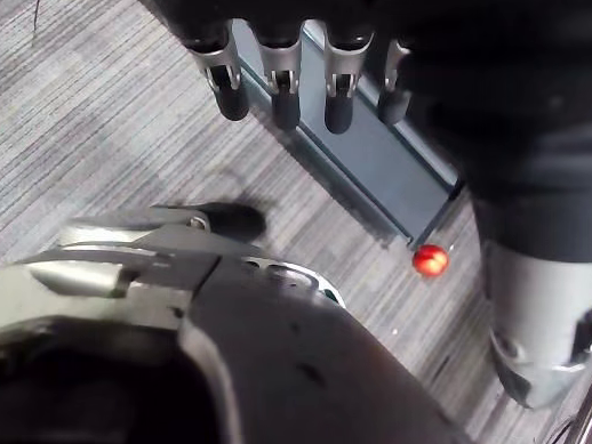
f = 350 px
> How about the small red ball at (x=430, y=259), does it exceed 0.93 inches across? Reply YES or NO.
YES
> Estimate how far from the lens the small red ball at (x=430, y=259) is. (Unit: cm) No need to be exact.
around 50 centimetres
